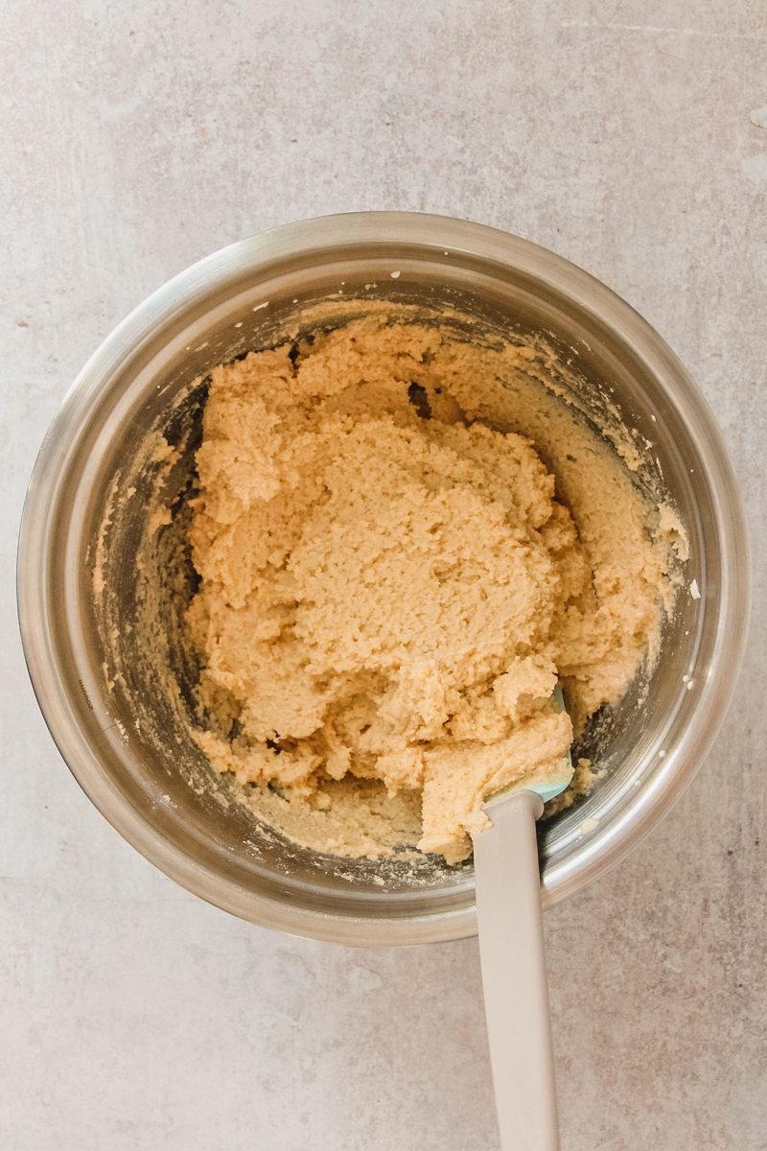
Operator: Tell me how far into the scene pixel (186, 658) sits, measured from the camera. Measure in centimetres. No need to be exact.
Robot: 51
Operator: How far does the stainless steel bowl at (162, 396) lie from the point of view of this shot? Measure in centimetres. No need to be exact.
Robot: 46
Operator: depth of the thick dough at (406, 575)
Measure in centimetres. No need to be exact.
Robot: 48
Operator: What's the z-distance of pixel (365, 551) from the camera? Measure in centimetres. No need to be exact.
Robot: 49
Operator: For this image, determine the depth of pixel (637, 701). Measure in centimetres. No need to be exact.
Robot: 47
